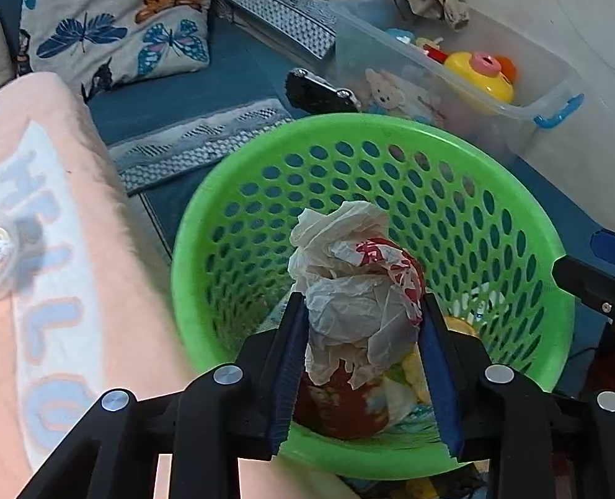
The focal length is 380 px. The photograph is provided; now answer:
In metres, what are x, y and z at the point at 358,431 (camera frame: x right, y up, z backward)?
(0.037, -0.150, -0.286)

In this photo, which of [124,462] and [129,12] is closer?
[124,462]

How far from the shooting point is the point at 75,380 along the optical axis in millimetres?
189

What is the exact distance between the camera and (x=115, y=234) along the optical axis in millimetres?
245

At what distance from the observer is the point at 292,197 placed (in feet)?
1.08

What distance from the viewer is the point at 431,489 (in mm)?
381

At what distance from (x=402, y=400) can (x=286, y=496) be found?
16.3 centimetres

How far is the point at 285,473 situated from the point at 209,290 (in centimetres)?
11.7

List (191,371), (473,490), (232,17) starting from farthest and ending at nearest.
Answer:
(232,17)
(473,490)
(191,371)

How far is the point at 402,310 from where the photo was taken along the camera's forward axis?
11.6cm

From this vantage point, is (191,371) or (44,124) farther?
(44,124)

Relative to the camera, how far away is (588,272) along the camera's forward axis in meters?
0.15

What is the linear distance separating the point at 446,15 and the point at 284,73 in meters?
0.42

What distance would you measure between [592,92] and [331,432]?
740 mm

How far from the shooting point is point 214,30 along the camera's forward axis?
101.6 centimetres

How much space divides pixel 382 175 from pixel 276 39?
0.75 m

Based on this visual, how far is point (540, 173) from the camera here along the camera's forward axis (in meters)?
0.74

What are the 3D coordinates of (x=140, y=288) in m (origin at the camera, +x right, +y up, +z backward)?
(-0.105, -0.026, -0.224)

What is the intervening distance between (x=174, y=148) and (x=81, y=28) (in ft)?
1.59

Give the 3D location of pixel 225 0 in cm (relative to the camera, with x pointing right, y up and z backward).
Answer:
(-27.8, 75.1, -97.6)

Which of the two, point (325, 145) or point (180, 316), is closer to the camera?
point (180, 316)

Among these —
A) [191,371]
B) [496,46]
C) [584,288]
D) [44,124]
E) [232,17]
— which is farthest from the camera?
[232,17]

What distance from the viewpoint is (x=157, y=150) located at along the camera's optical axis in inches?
28.24
